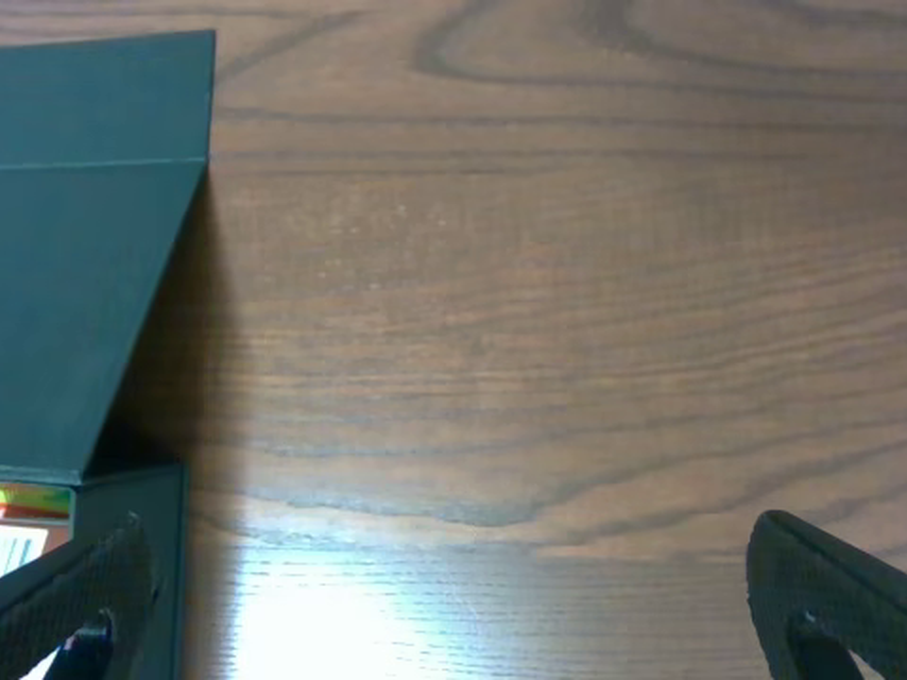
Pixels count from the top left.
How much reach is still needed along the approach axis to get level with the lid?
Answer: About 9.4 inches.
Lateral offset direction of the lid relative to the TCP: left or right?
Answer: Left.
